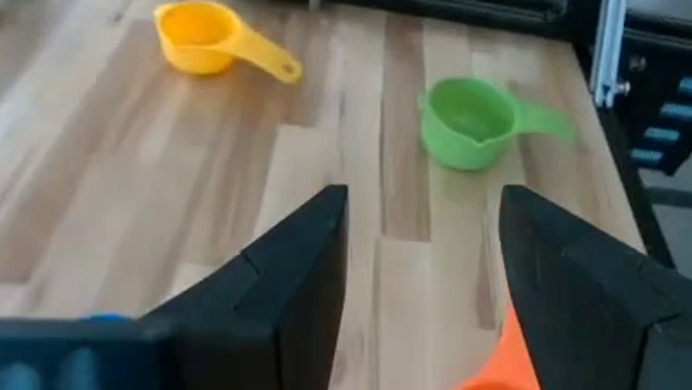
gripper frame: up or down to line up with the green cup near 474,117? down
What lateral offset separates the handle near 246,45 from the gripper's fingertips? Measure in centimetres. left: 13.1 cm
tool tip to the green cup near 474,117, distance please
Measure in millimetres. 396 mm
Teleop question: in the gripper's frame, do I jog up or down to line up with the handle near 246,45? down
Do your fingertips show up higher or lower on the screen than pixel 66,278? higher
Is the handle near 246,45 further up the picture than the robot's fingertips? yes
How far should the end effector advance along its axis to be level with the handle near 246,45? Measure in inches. 15.2 in
